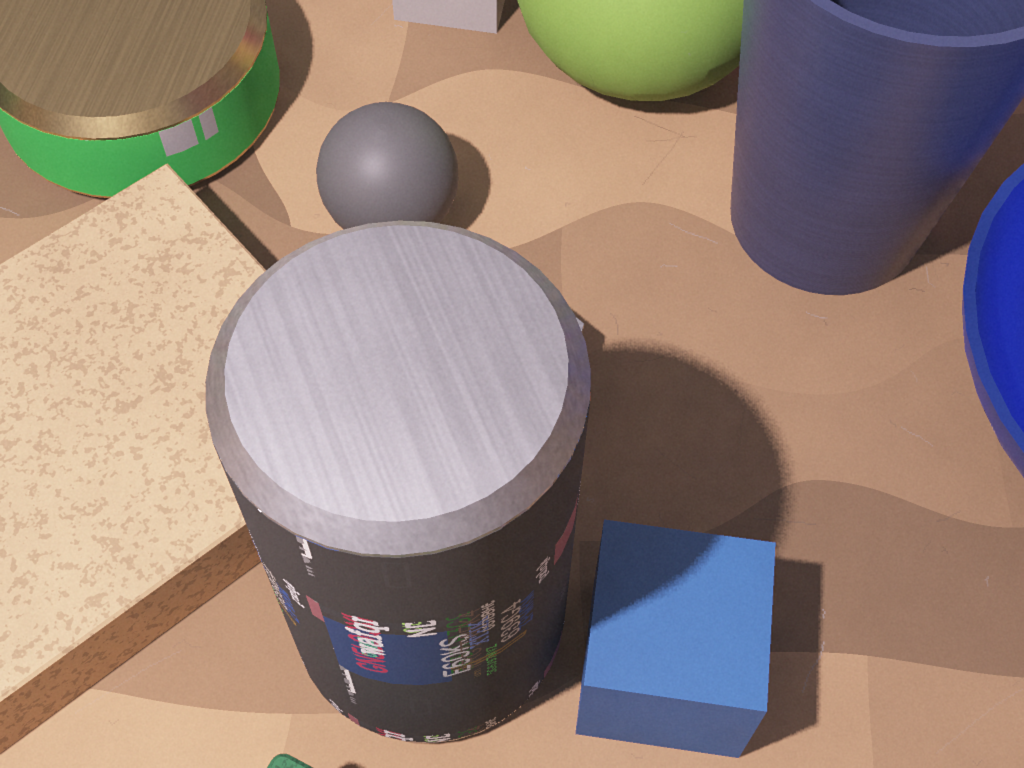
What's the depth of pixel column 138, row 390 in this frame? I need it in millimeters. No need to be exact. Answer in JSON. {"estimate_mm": 334}
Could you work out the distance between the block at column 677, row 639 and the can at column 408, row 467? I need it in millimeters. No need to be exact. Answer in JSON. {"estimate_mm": 99}
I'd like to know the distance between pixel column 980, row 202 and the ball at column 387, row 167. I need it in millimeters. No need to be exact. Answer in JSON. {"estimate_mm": 177}
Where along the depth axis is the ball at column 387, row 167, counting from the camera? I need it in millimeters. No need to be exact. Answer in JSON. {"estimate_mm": 355}
